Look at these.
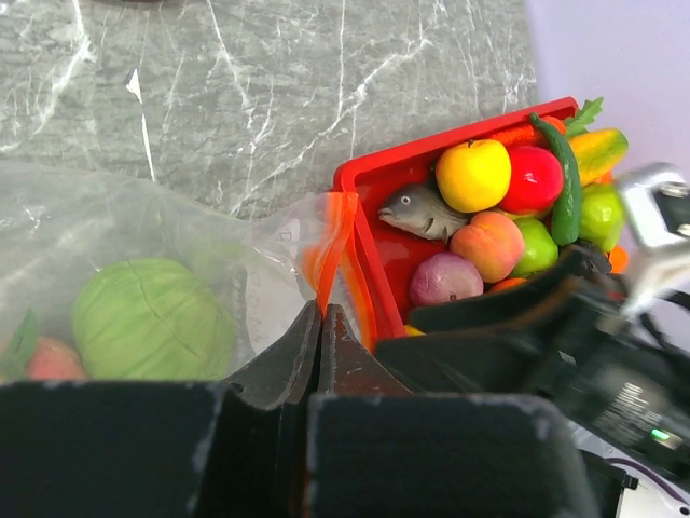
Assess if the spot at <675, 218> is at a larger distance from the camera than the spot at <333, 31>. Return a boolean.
false
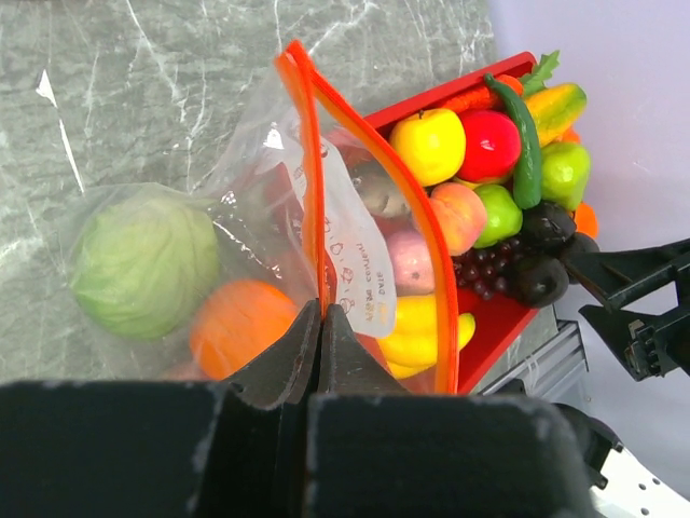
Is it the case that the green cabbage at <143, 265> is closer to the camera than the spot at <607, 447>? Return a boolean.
true
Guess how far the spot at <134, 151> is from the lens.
339 millimetres.
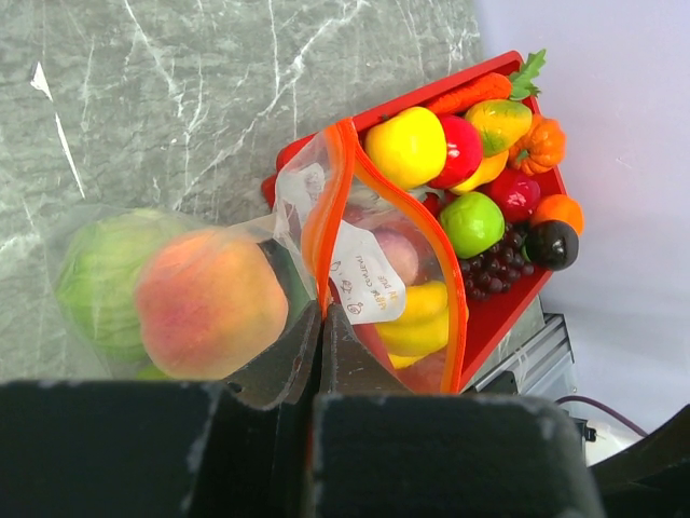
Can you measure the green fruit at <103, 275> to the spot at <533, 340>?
It comes to 633 millimetres.
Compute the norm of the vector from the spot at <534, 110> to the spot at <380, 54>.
Roughly 237 millimetres.
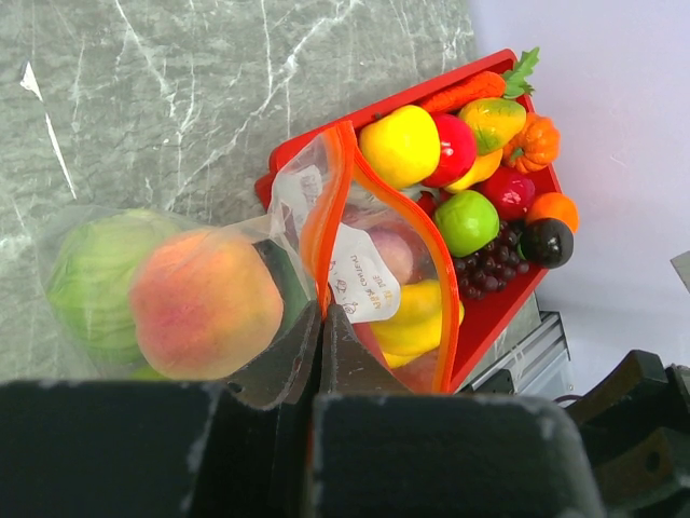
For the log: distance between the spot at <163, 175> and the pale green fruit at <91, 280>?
The distance is about 127 millimetres.
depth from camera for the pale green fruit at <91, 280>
That's 254 millimetres.
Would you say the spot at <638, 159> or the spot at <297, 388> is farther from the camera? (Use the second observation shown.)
The spot at <638, 159>.
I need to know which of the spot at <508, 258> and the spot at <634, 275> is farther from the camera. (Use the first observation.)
The spot at <508, 258> is further away.
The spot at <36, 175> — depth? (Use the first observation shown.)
Roughly 295 millimetres from the viewpoint.
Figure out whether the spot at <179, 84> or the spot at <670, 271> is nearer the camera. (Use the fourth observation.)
Closer: the spot at <179, 84>
